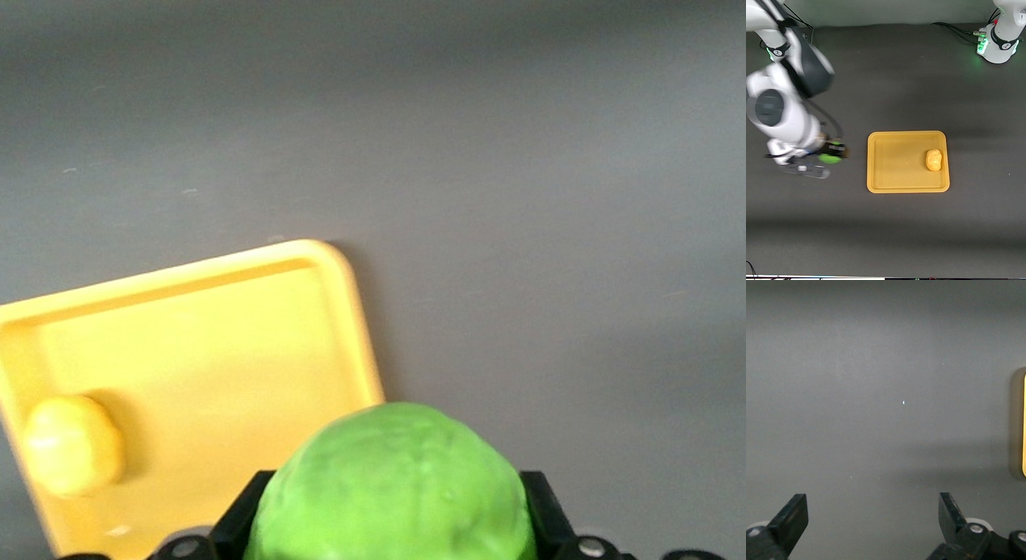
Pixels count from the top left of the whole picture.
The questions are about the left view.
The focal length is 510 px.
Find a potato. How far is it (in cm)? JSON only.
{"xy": [71, 445], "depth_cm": 41.8}
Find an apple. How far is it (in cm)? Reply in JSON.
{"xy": [390, 525], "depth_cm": 11.3}
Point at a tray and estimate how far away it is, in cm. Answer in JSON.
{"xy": [197, 355], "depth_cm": 44.8}
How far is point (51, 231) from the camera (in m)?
0.43
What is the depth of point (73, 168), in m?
0.42
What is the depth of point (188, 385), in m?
0.45
